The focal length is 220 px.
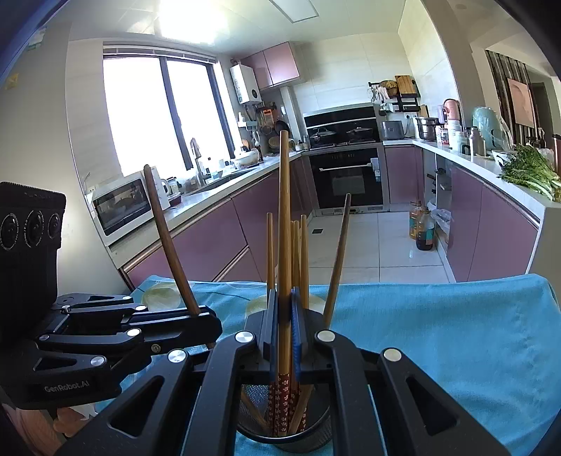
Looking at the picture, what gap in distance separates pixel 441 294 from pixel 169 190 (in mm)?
1484

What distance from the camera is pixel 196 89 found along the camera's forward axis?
1.687 meters

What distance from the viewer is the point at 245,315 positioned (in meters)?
0.330

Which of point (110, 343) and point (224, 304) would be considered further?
point (224, 304)

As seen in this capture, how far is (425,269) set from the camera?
1.278 metres

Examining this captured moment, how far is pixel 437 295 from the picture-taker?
0.803 ft

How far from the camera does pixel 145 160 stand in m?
1.273

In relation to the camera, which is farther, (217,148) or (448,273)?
(217,148)

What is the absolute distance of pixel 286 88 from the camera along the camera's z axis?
2266mm

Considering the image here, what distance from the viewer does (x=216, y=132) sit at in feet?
6.713

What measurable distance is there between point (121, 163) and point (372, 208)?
238.7 cm

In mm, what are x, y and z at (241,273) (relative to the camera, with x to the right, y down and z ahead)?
(-232, 175, 1218)

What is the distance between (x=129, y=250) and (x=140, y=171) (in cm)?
42.3

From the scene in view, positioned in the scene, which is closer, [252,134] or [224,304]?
[224,304]

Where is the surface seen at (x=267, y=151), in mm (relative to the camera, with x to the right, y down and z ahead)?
(-185, -1140, 2529)

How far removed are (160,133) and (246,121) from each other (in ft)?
3.446

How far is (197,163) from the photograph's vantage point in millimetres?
1495

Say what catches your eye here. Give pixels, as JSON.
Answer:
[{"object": "holder", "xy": [284, 441]}]
